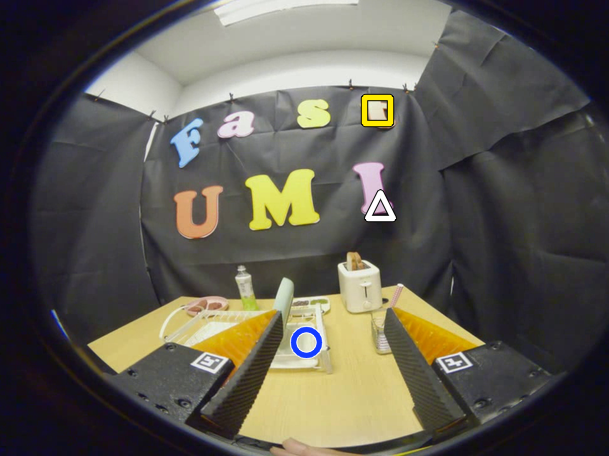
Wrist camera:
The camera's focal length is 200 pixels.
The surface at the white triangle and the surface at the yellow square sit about 70 centimeters from each other.
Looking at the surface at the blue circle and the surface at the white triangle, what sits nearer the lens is the surface at the blue circle.
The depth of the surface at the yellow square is 98 centimeters.
